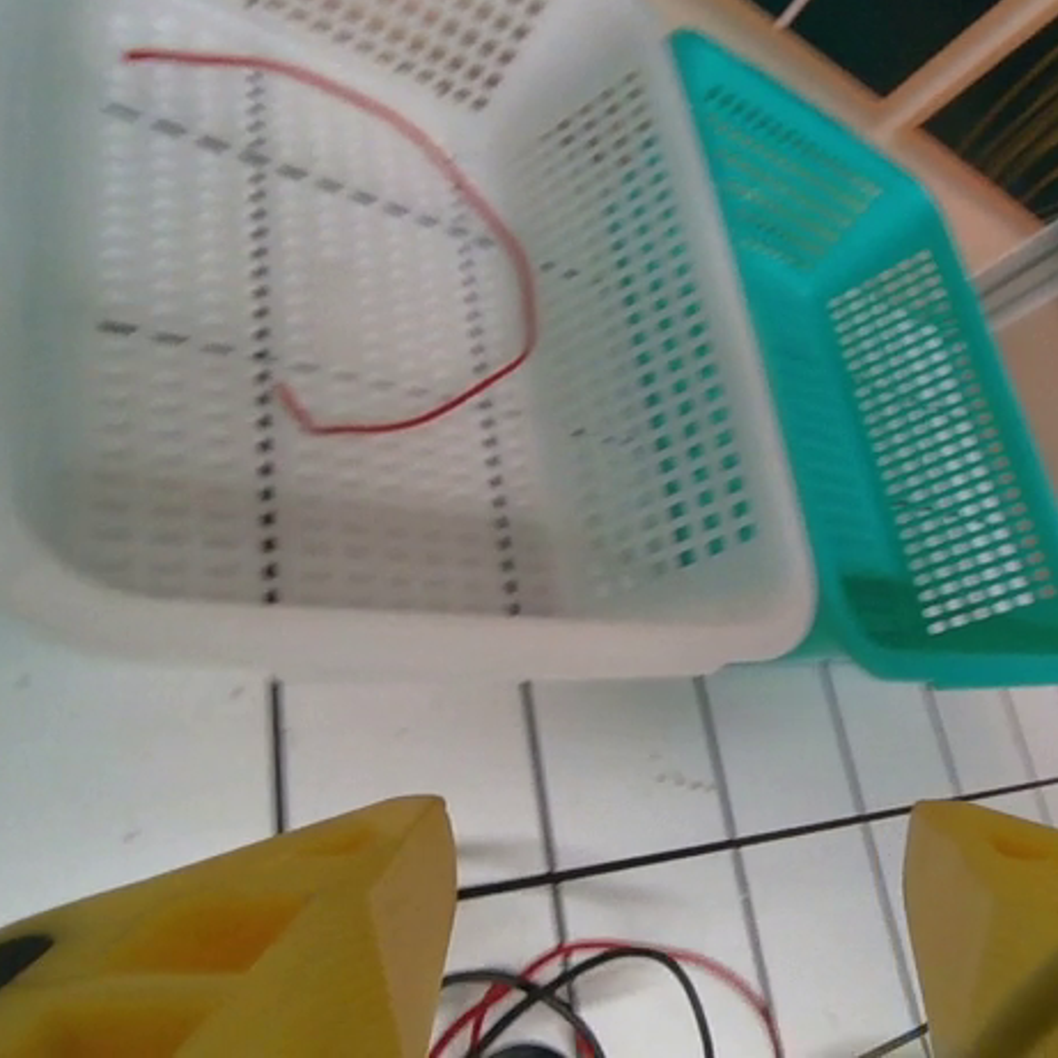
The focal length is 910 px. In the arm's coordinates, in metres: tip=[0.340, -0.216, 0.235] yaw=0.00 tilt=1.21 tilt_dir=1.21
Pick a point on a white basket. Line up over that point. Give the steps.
White basket: pixel (593, 519)
Where the gripper would land: (80, 1012)
Gap right in the picture ~ 0.131 m
Gap up in the picture ~ 0.196 m
Picture right, in the arm's axes = (cos(yaw), sin(yaw)) = (cos(0.00), sin(0.00)) = (1.000, 0.000)
Picture up, in the arm's axes = (-sin(yaw), cos(yaw)) = (0.000, 1.000)
Move = gap right * picture right + gap up * picture up = 0.131 * (1.000, 0.000) + 0.196 * (0.000, 1.000) = (0.131, 0.196) m
New position = tip + move = (0.340, -0.216) + (0.131, 0.196) = (0.471, -0.020) m
Distance to move = sqrt(0.131**2 + 0.196**2) = 0.236 m
Lined up before the move (within 0.02 m)? 0.236 >= 0.02, so no
